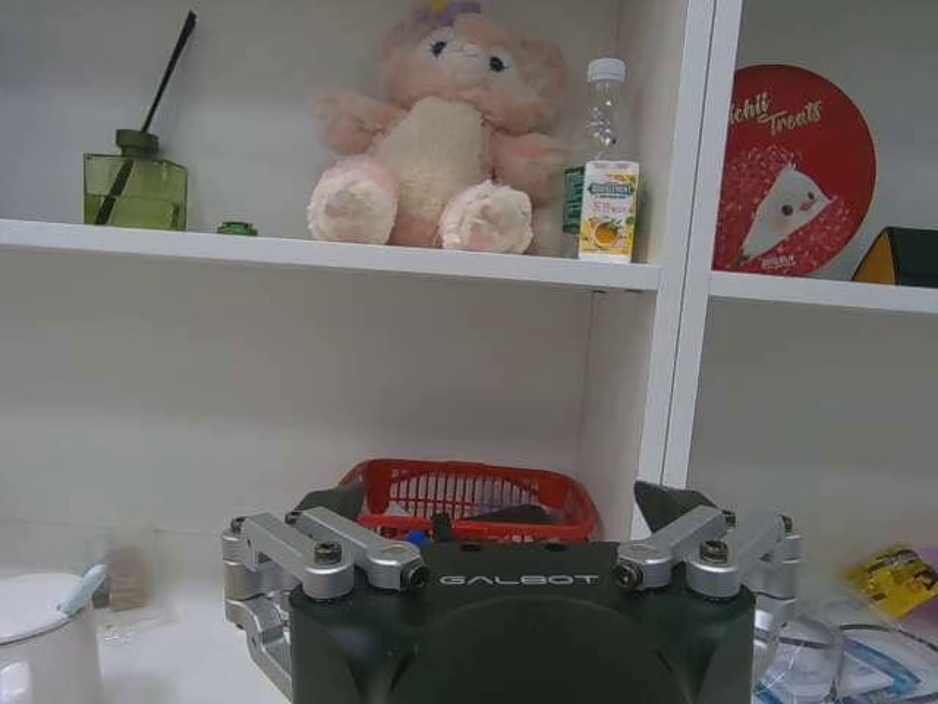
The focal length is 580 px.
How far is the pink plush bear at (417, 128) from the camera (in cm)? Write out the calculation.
Real span ~ 21.1 cm
Edges: (324, 122), (546, 137)
Span in the image = sqrt((546 - 324)**2 + (137 - 122)**2) = 223 px
Distance from the camera = focal length * real span / span in the image = 580 * 21.1 / 223 = 54.9 cm
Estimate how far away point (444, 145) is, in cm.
52.3
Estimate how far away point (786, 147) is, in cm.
56.2
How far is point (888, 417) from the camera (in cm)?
67.2
